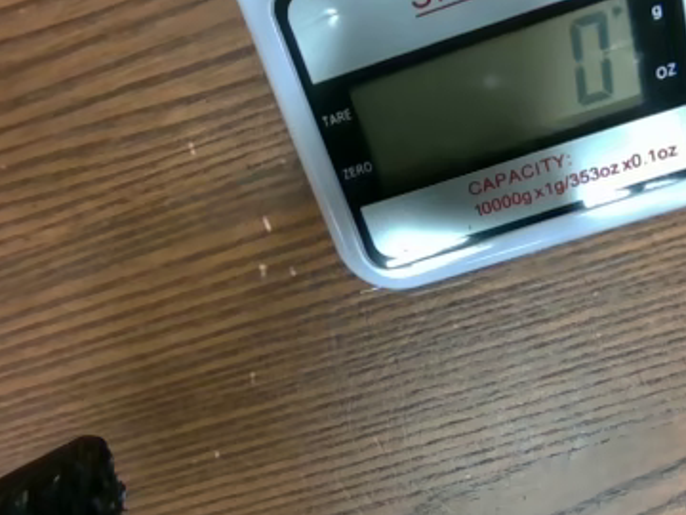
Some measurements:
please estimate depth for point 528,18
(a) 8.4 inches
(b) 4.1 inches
(b)

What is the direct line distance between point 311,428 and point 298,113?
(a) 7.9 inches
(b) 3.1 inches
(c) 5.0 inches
(b)

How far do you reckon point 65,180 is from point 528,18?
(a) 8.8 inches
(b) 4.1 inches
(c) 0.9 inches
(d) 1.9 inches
(b)

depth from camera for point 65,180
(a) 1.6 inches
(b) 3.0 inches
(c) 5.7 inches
(c)

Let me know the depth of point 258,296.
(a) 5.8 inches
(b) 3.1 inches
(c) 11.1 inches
(a)

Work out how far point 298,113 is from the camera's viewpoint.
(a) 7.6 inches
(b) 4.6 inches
(b)

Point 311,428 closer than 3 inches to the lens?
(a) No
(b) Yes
(a)

